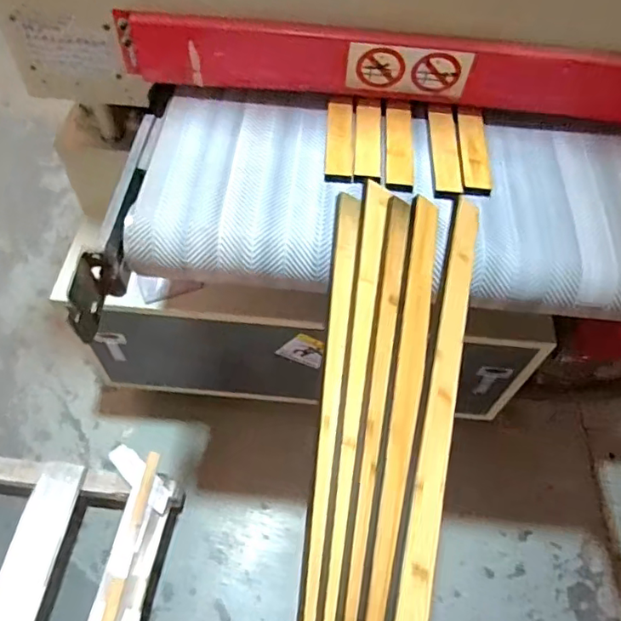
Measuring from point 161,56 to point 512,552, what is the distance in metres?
1.370

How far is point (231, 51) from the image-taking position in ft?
2.746

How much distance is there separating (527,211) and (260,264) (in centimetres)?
40.8

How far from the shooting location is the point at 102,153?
1094 mm

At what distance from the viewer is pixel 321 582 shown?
49.1 centimetres

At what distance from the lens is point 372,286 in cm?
66.2

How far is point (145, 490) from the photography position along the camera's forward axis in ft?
4.217

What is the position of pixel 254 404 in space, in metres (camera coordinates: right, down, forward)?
(-0.151, 0.255, 1.459)

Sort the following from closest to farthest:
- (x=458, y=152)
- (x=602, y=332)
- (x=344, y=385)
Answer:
(x=344, y=385) → (x=458, y=152) → (x=602, y=332)

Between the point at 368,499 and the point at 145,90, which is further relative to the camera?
the point at 145,90

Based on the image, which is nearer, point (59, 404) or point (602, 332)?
point (602, 332)

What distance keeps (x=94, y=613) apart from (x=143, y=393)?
1.792 feet

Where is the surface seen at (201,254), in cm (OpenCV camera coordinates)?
(-15.1, -7.7, 74.4)

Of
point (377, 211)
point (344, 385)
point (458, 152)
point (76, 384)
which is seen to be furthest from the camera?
point (76, 384)

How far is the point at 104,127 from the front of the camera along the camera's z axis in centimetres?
103.8

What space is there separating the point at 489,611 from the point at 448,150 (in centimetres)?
110.7

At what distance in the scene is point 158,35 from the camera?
81.5 cm

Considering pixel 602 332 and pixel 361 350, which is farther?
pixel 602 332

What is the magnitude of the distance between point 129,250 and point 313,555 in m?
0.463

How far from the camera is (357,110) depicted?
34.50 inches

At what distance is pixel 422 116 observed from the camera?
87.9 centimetres

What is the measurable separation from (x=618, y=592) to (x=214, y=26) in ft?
5.086

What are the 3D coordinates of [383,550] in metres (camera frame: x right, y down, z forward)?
(0.067, 0.220, 0.492)
